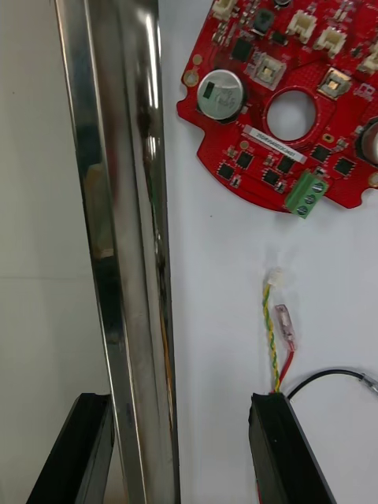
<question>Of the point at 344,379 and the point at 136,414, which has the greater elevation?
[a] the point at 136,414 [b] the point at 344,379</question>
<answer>a</answer>
